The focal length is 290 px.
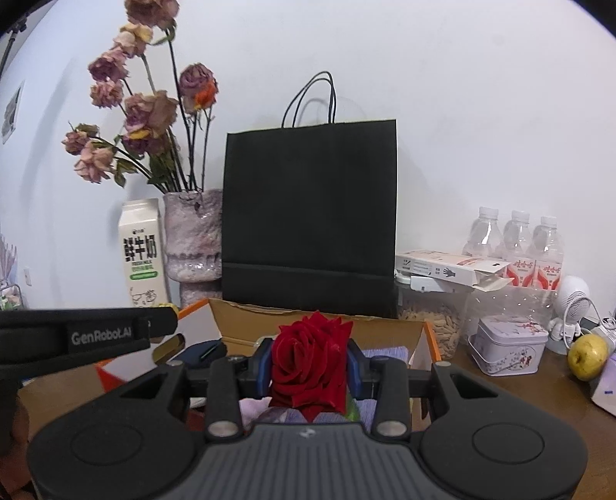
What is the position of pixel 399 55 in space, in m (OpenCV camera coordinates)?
(0.156, -0.385, 0.366)

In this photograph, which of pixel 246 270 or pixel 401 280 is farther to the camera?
pixel 246 270

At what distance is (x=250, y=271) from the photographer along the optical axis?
16.20 inches

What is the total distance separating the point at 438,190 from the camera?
1.367 ft

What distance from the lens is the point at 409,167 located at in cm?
42.1

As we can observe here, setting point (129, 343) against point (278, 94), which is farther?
point (278, 94)

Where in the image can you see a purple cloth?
[385, 352]

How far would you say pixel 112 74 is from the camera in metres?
0.260

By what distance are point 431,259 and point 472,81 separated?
33.5 cm

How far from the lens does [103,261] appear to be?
0.670 meters

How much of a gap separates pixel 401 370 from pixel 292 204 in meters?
0.319

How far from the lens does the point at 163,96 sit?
0.966ft

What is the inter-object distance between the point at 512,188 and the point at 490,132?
0.332ft

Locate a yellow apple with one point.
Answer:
(587,356)

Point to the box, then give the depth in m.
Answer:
(429,342), 0.297 m

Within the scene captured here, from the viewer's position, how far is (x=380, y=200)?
0.332 m

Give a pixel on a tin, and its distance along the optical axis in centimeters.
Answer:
(508, 344), 30.5 centimeters

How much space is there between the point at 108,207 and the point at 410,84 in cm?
76.3

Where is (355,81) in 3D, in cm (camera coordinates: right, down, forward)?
(8.0, -33.7, 40.2)

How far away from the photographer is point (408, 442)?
5.3 cm
